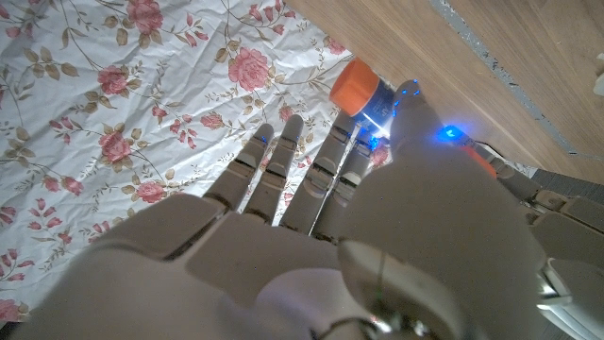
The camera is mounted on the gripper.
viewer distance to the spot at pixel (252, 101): 47 cm
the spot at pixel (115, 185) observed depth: 44 cm
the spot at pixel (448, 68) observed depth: 37 cm
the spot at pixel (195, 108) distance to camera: 44 cm
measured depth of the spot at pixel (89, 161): 42 cm
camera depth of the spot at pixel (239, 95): 46 cm
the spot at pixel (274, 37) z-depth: 44 cm
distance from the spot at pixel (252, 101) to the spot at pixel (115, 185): 33 cm
